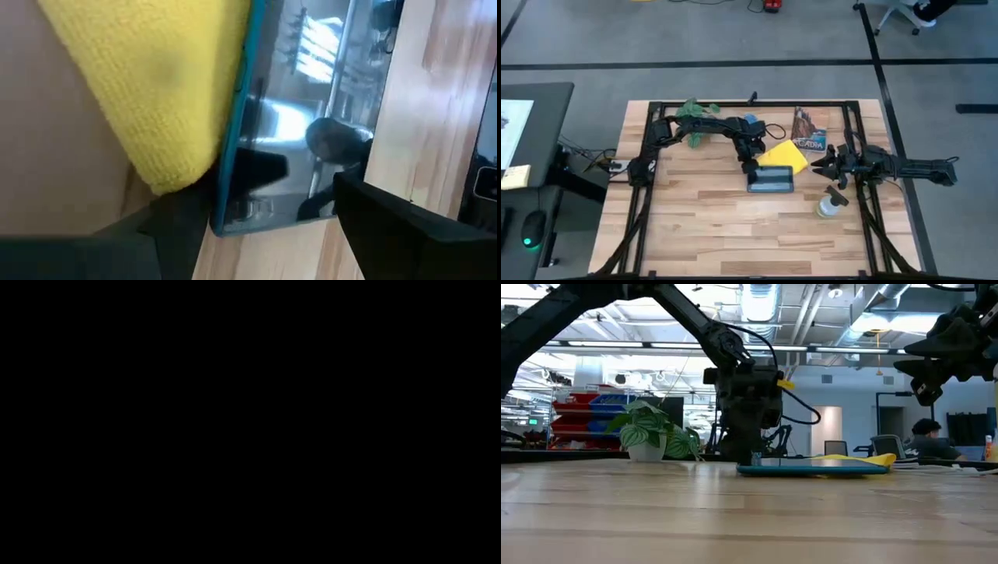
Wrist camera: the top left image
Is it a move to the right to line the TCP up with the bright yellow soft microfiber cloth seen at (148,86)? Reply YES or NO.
NO
